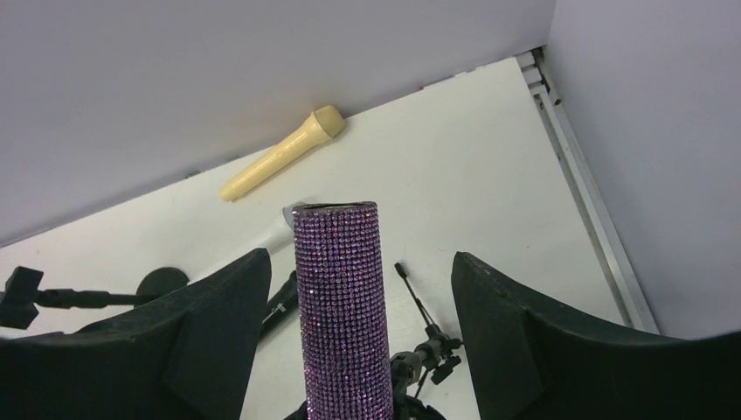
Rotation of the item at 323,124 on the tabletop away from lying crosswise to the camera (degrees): 29
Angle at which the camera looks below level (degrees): 68
